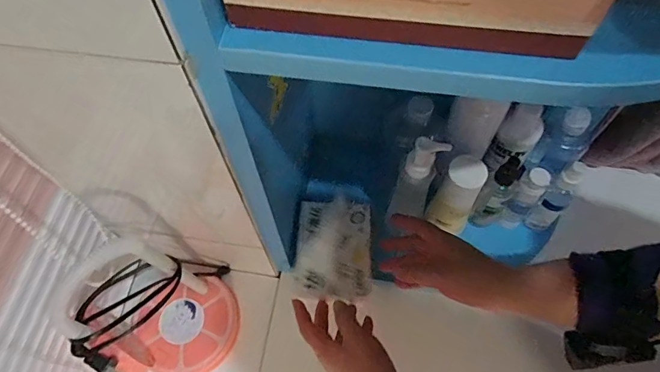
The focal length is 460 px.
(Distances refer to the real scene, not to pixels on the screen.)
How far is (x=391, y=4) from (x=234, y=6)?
0.084m

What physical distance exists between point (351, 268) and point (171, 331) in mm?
235

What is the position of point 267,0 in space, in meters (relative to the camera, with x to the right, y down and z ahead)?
(-0.032, -0.096, 0.236)

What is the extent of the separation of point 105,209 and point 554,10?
461 millimetres

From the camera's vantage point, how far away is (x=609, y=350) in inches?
16.26

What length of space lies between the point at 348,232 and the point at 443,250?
135 millimetres

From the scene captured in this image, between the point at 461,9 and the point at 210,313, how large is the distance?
1.557 feet

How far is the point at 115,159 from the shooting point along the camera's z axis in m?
0.496

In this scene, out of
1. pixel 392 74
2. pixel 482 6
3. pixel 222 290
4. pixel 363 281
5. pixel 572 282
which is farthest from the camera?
pixel 222 290

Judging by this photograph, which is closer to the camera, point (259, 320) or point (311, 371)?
point (311, 371)

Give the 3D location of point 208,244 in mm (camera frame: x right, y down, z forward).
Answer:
(-157, 76, 590)

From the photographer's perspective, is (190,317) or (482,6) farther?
(190,317)

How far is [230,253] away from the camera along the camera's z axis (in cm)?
60.2

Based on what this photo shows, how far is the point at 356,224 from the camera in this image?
22.03 inches

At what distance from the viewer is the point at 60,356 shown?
0.482m

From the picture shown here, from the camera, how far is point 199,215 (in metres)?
0.574

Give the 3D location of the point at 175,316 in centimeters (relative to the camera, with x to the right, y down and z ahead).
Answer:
(-19.1, 16.2, 56.6)

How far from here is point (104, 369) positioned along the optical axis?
42.5 centimetres

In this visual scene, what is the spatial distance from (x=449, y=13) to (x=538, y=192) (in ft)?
1.199

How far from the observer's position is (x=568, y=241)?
683mm

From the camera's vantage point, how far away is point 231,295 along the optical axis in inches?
23.14

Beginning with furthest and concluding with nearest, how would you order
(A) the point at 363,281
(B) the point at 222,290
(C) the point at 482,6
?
(B) the point at 222,290, (A) the point at 363,281, (C) the point at 482,6

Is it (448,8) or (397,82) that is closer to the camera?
(448,8)
